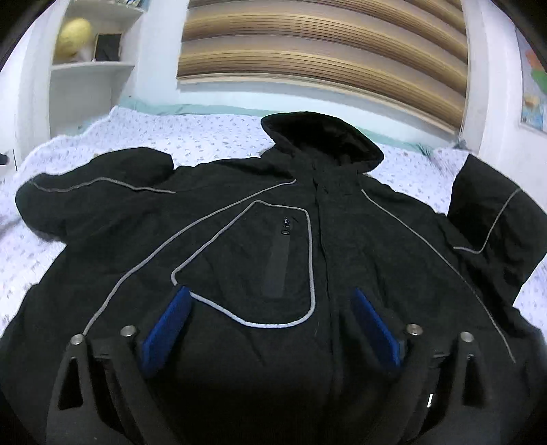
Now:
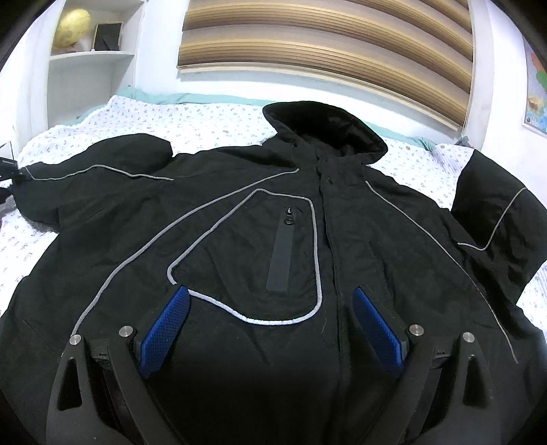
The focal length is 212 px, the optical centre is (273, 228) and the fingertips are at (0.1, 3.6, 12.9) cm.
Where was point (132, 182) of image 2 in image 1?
[135, 195]
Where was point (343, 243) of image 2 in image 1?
[337, 251]
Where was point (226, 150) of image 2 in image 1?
[225, 163]
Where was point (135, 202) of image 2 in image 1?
[139, 214]
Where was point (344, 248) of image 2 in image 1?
[338, 256]
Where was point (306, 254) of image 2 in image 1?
[301, 262]
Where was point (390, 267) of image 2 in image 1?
[383, 273]
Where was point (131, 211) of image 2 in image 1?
[134, 224]
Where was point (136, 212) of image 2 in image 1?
[139, 224]
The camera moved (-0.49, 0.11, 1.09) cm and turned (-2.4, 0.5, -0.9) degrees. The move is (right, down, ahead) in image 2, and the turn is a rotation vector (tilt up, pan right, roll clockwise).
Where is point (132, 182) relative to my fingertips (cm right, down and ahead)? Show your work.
Same point in image 1: (135, 195)
Lens distortion: too large to triangulate
Depth by eye ≈ 18.6 cm
Right of the camera ≈ -15.1 cm
Down from the camera ≈ -4.9 cm
Offset = (right, down, depth) - fingertips = (-15.1, -4.9, 18.6) - (0.1, 3.6, 12.9) = (-15.2, -8.5, 5.7) cm
Is that point where the fingertips would close? no
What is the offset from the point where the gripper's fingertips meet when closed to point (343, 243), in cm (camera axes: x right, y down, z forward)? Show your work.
Same point in image 1: (337, 251)
Lens distortion: small
Corrected for the turn = (337, 251) rotated by (2.4, -0.5, 0.9) degrees = (334, 243)
Disparity in x = 334 - 343 = -9 px, too small to triangulate
Depth by eye ≈ 19.8 cm
Right of the camera ≈ 6.8 cm
Down from the camera ≈ 1.5 cm
Offset = (right, down, depth) - fingertips = (6.8, 1.5, 19.8) - (0.1, 3.6, 12.9) = (6.7, -2.1, 6.9) cm
Is that point where the fingertips would close? no
